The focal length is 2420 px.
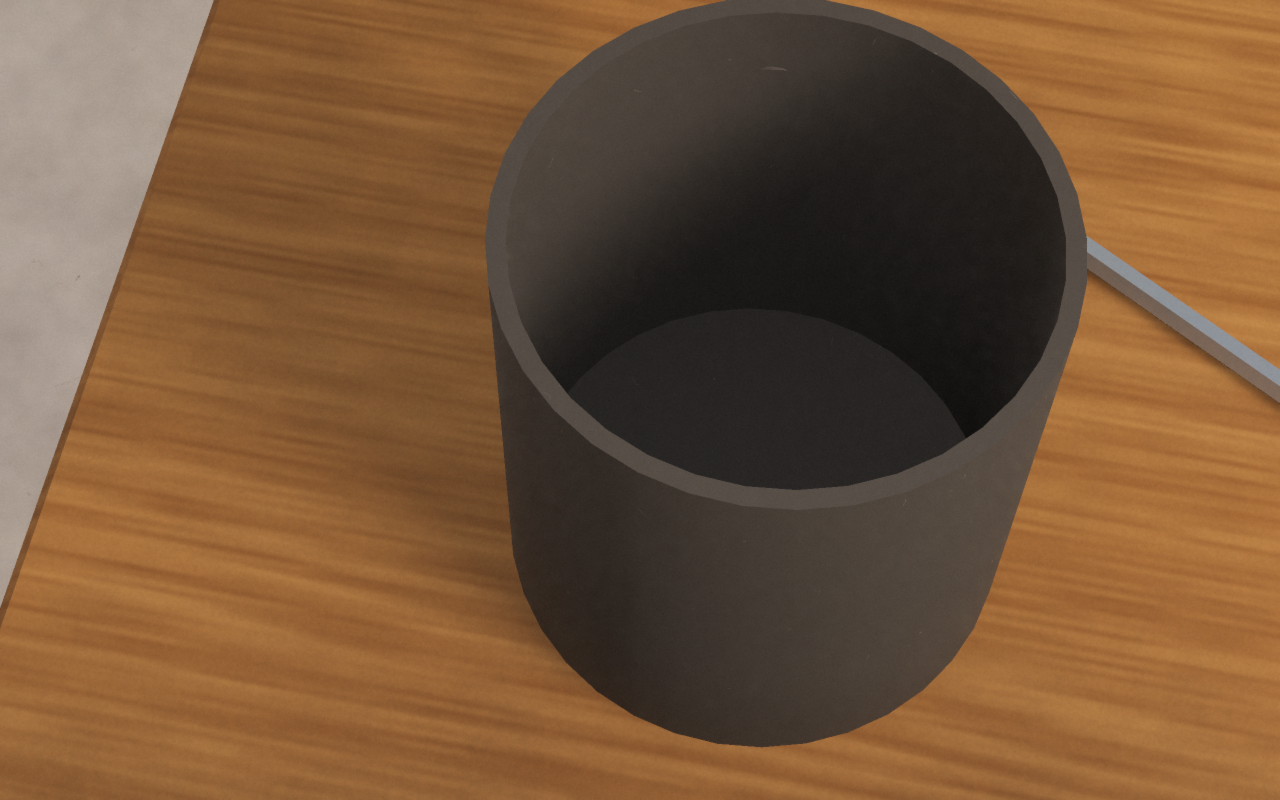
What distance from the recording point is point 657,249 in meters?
0.420

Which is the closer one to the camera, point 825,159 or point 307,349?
point 825,159

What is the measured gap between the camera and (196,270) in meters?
0.453

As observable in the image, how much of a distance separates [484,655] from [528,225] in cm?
8.5

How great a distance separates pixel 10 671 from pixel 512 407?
11.5 centimetres

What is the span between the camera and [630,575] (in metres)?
0.362

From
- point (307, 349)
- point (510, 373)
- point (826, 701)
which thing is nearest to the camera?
point (510, 373)

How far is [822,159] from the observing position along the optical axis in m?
0.400

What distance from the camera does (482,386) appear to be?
442mm

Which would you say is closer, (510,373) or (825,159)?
(510,373)

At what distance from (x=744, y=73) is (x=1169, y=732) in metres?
0.134

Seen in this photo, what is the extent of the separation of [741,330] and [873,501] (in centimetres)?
11.8

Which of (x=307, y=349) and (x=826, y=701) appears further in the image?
(x=307, y=349)

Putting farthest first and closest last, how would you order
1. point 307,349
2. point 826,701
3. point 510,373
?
point 307,349 → point 826,701 → point 510,373

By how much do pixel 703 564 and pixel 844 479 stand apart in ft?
0.283

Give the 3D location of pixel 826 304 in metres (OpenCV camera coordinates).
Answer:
(0.034, -0.017, 0.440)

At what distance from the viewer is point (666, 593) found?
36.1 centimetres

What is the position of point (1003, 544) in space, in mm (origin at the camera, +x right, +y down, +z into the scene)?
(60, 24, 397)

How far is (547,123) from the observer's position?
1.177ft

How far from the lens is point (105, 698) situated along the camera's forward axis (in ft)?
1.355

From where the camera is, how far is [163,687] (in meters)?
0.414

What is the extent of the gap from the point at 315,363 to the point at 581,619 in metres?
0.083

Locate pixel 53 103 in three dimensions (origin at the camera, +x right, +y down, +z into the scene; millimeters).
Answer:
(-344, -174, 1419)
